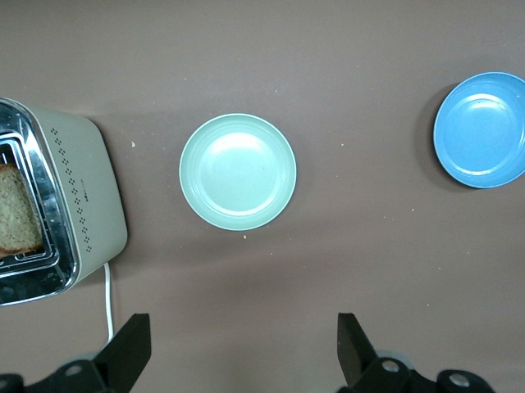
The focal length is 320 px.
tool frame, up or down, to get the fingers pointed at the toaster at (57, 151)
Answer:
up
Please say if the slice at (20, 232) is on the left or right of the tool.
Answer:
left
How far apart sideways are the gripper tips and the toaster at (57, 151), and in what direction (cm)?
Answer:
left 25.2 centimeters
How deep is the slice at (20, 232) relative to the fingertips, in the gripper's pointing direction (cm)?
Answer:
around 21.2 centimeters
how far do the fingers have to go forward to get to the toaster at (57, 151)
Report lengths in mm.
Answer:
around 243 millimeters
